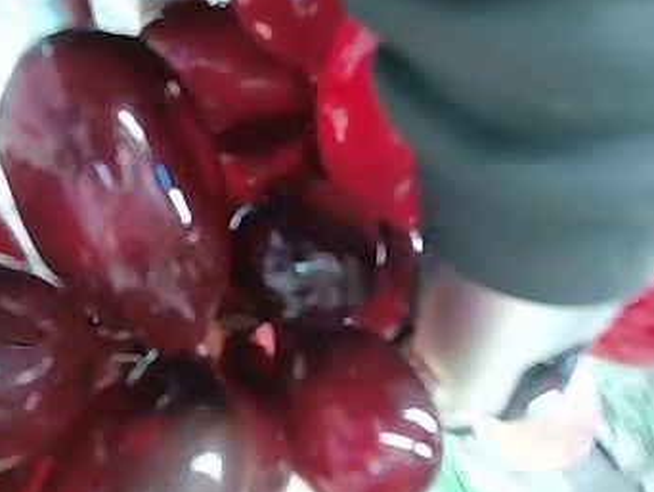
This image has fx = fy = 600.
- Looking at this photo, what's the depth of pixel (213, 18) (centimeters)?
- Pixel (213, 18) sits about 9.4 cm away.
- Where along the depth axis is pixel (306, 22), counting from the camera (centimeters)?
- The camera is 7.9 cm from pixel (306, 22).
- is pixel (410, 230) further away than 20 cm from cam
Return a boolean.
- False
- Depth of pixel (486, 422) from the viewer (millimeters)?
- Approximately 91 mm.
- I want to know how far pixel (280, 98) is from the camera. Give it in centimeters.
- About 9.3 cm from the camera.
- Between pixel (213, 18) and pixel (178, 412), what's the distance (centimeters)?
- Close to 6.1 cm.
